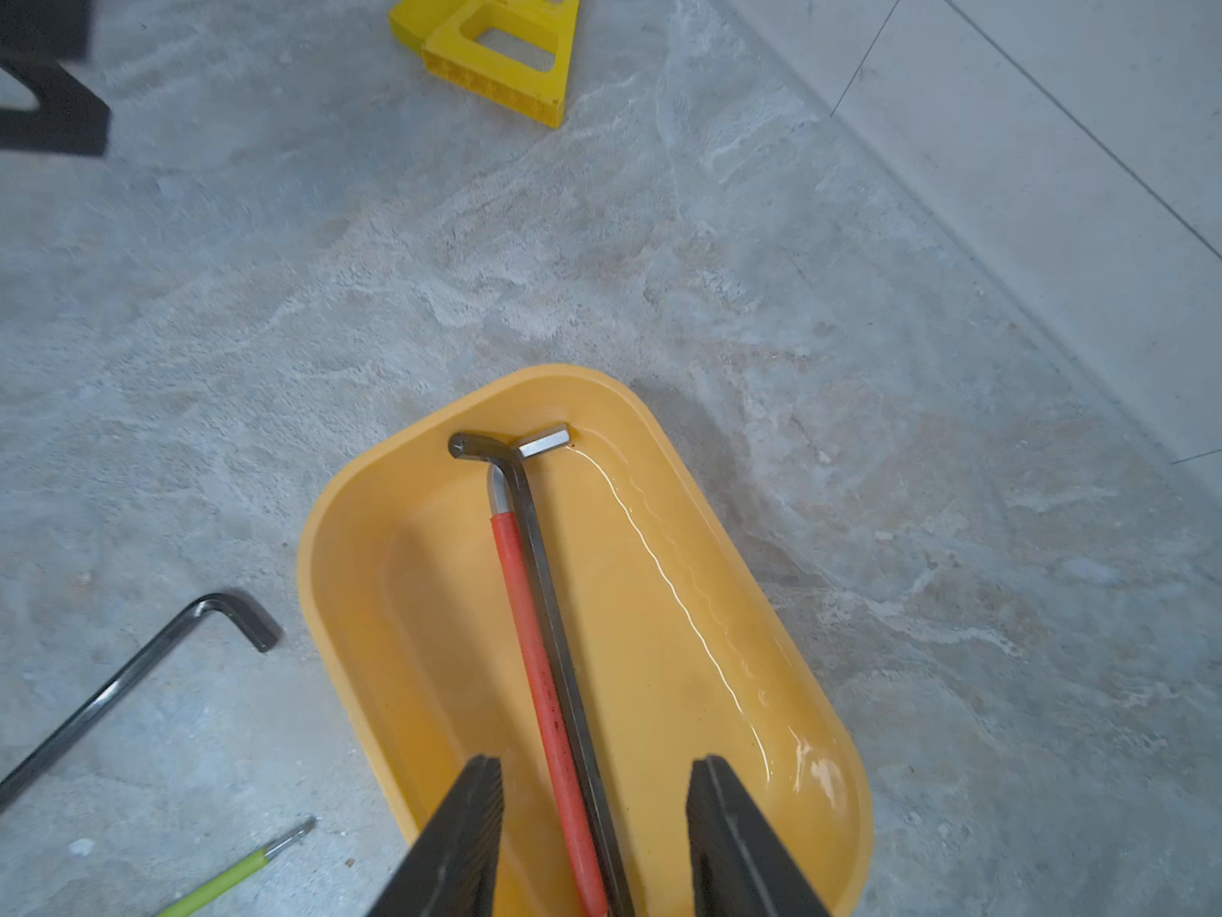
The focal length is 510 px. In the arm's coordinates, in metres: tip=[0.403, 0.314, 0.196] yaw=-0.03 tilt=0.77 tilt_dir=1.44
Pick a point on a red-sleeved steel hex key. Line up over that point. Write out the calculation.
Red-sleeved steel hex key: pixel (528, 635)
Where the gripper would land: (567, 698)
Error right in the picture ≈ -0.021 m
Error up in the picture ≈ 0.027 m
Picture right, in the arm's axes = (cos(yaw), sin(yaw)) = (cos(-0.03), sin(-0.03)) = (1.000, -0.030)
Picture up, in the arm's axes = (-sin(yaw), cos(yaw)) = (0.030, 1.000)
Move = error right · picture right + error up · picture up = -0.021 · (1.000, -0.030) + 0.027 · (0.030, 1.000) = (-0.020, 0.028) m
Goal = tip + move = (0.403, 0.314) + (-0.020, 0.028) = (0.383, 0.342) m
Distance to move = √((-0.020)² + 0.028²) = 0.034 m
Lined up to begin with (within 0.02 m)? 0.034 ≥ 0.02, so no
